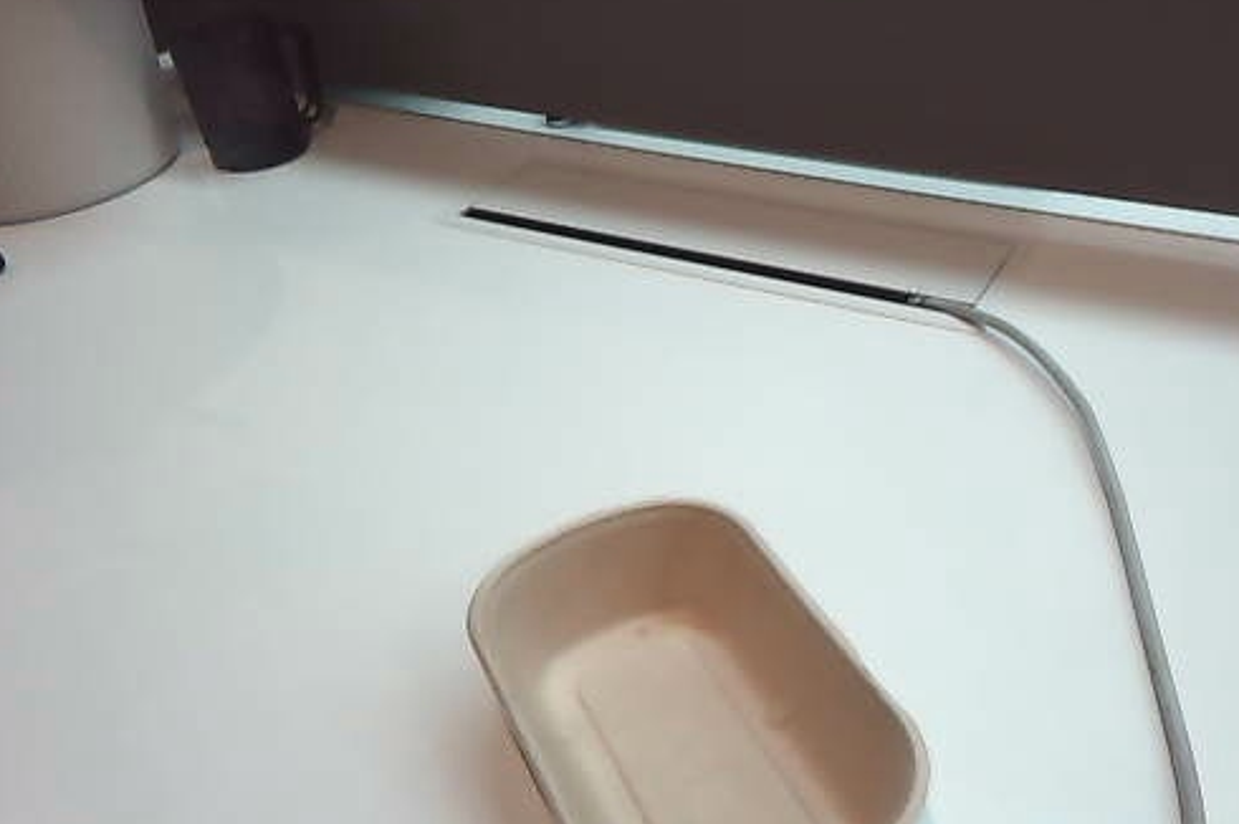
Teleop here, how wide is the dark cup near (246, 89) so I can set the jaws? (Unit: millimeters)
94 millimeters
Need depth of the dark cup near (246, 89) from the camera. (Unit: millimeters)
856 millimeters
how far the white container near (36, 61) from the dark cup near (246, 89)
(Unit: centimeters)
13.3 centimeters
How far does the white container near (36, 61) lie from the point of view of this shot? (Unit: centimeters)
79.2 centimeters
